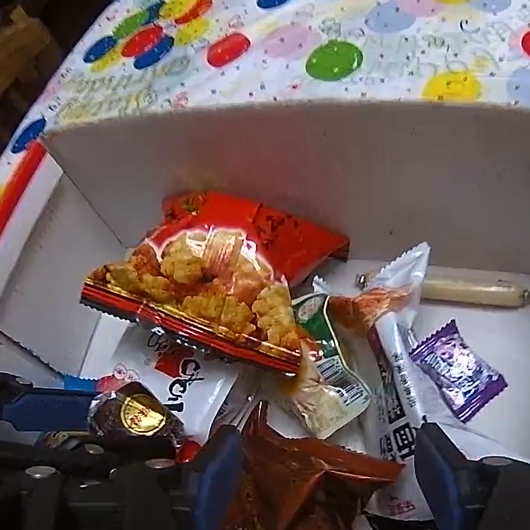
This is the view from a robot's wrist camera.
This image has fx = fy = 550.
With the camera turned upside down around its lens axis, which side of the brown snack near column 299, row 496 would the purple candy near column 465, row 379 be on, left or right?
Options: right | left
left

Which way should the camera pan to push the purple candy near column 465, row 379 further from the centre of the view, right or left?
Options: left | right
left

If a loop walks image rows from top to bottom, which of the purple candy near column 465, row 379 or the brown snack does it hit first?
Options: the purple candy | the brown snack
the purple candy

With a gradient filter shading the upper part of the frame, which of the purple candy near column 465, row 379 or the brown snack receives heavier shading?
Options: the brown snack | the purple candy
the purple candy

